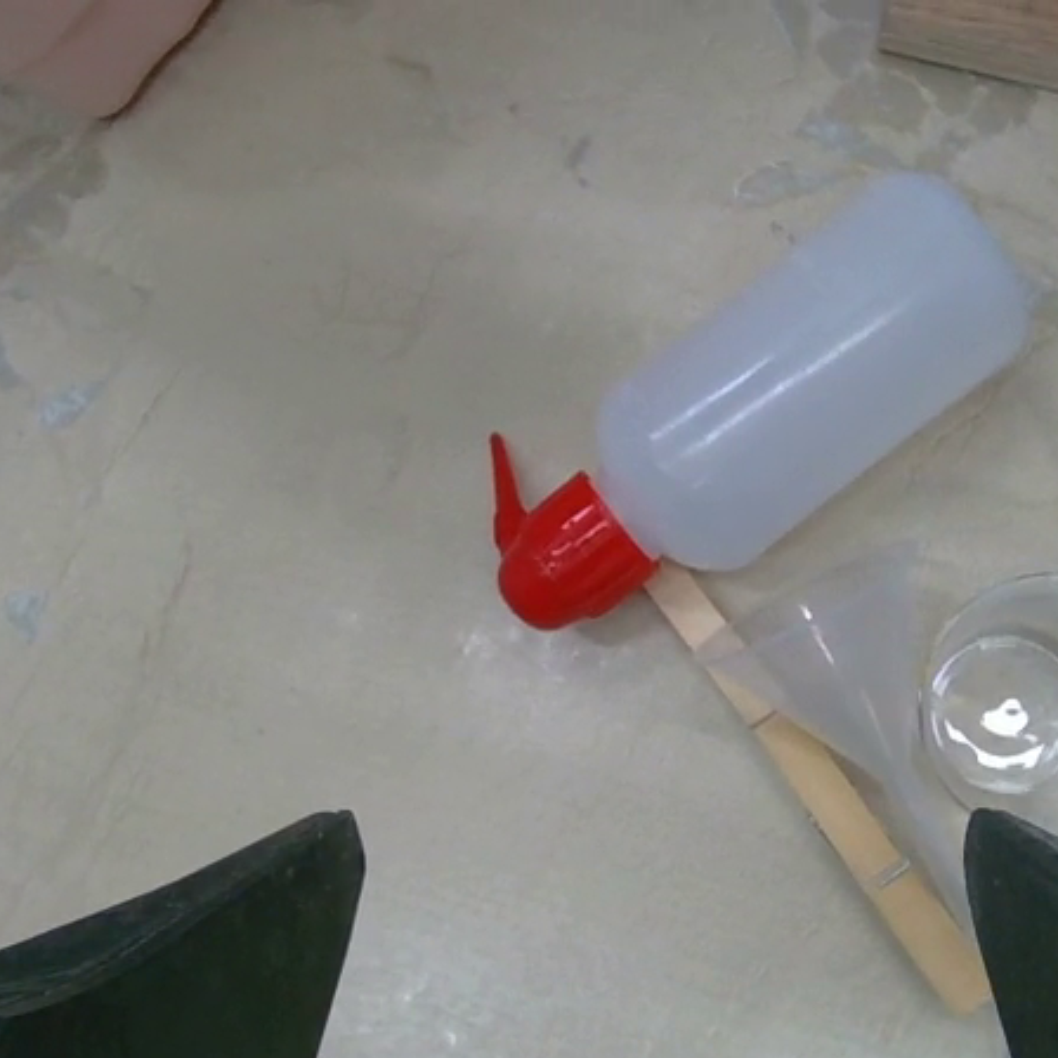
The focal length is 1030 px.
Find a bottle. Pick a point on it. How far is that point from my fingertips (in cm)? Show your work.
Where the fingertips would meet: at (658, 832), depth ≈ 14.6 cm
Bottle: at (874, 324), depth ≈ 24.6 cm
Forward = object depth - fingertip depth = 24.6 - 14.6 = 10.0 cm
Right of the fingertips ≈ 5.0 cm
Down from the fingertips ≈ -9.7 cm
Total distance = √(forward² + right² + down²) = √(10.0² + 5.0² + (-9.7)²) = 14.8 cm
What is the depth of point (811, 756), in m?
0.272
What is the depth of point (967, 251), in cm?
24.3
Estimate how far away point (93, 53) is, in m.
0.315
